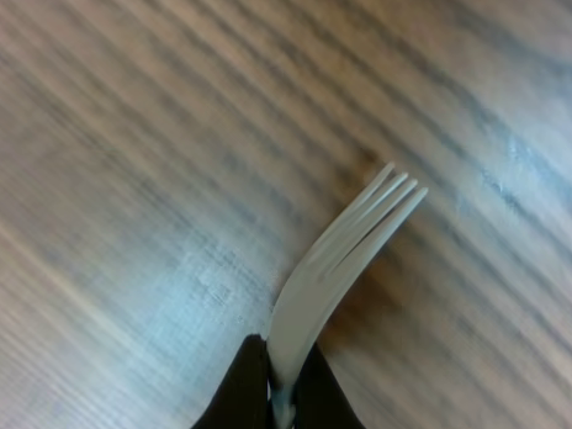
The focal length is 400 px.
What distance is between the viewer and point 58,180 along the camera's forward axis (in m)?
0.104

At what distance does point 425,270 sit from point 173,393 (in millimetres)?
81

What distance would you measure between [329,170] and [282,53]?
0.089 ft

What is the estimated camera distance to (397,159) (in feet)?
0.286

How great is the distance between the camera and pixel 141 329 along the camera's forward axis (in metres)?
0.113

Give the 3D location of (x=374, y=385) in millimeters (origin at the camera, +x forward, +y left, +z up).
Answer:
(105, -23, -45)

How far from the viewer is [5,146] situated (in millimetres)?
104

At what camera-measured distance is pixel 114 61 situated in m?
0.092

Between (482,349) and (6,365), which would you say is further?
(6,365)

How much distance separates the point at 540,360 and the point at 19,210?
139 millimetres

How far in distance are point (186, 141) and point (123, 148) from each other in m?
0.017

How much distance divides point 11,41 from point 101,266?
6.0 cm

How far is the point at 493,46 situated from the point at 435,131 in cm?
1.9

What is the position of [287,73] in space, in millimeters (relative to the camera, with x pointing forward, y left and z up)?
(86, 0, 30)

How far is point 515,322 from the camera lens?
0.093 metres

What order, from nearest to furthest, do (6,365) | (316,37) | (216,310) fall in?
(316,37) < (216,310) < (6,365)

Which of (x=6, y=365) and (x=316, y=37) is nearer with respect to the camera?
(x=316, y=37)

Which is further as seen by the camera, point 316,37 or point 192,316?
point 192,316

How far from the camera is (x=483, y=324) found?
95 mm

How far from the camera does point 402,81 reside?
0.082m

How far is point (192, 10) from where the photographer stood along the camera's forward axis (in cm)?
8.6

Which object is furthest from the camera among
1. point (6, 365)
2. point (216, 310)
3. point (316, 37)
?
point (6, 365)

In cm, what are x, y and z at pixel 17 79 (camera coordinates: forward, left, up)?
(9.7, 6.6, 3.3)
